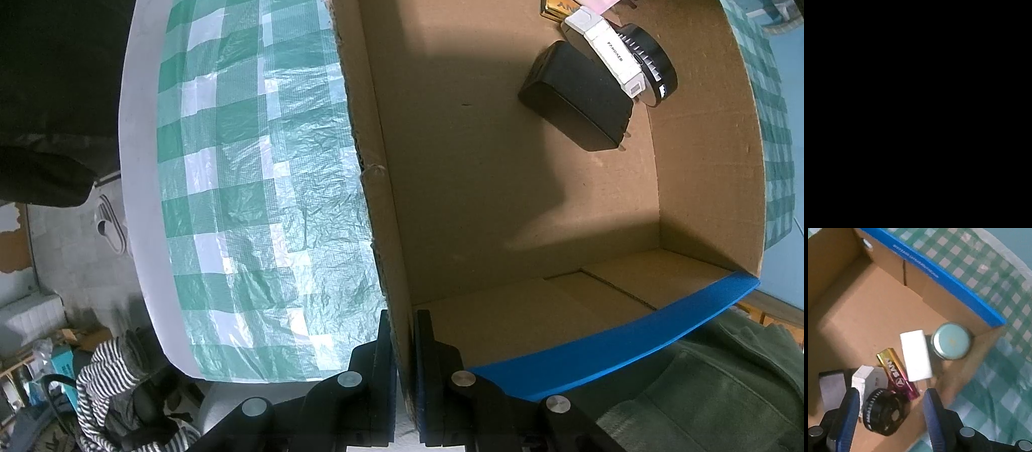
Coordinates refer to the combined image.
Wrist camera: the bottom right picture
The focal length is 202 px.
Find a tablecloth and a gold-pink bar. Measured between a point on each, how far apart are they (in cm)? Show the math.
Tablecloth: at (1013, 393), depth ≈ 26.9 cm
Gold-pink bar: at (898, 373), depth ≈ 27.4 cm
Offset across the image ≈ 18.7 cm
Depth offset = 27.4 − 26.9 = 0.5 cm
Distance = √(offset across the image² + depth offset²) = √(18.7² + 0.5²) = 18.7 cm
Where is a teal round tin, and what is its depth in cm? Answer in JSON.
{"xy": [951, 341], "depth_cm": 22.0}
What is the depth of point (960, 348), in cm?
21.9
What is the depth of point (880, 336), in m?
0.29
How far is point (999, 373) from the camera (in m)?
0.27
